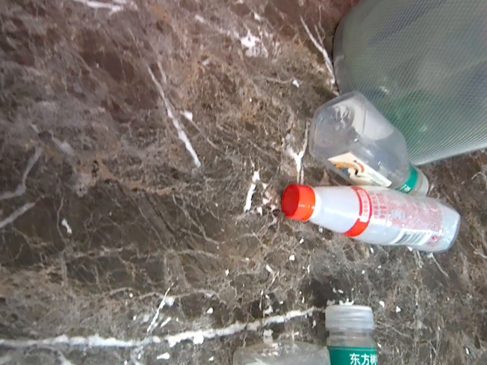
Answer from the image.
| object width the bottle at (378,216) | 4.9 cm |
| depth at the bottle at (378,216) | 32.1 cm |
